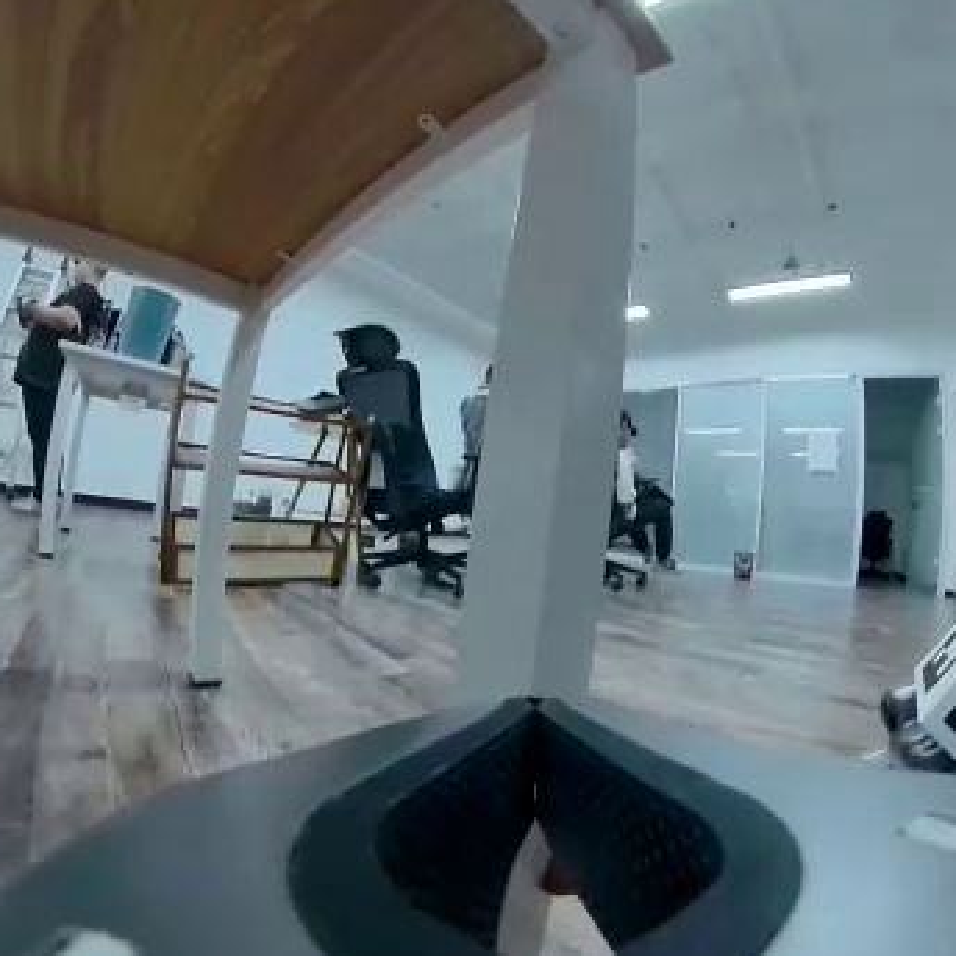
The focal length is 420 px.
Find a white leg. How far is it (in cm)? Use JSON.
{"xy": [562, 351], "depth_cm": 18.3}
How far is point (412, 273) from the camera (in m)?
4.36
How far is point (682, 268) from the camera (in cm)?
473.2
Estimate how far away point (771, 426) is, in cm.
451.5
